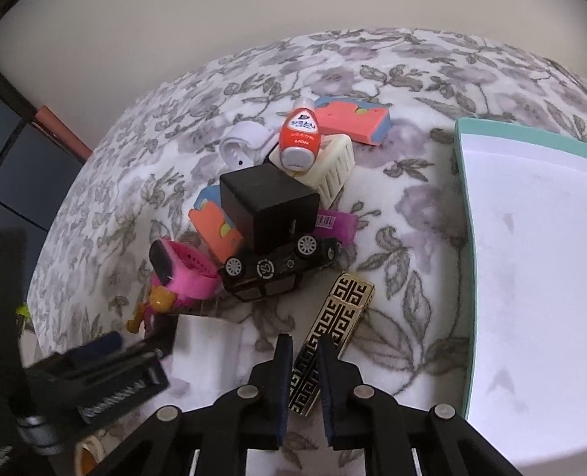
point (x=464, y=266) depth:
12.7 centimeters
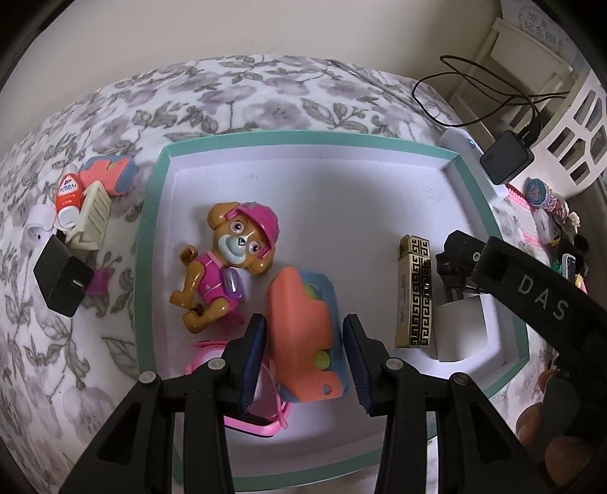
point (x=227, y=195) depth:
16.5 centimeters
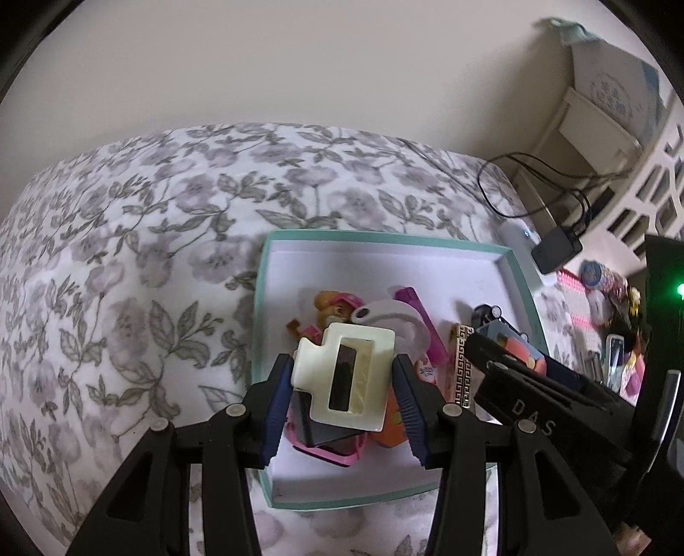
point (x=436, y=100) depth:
36.7 centimeters
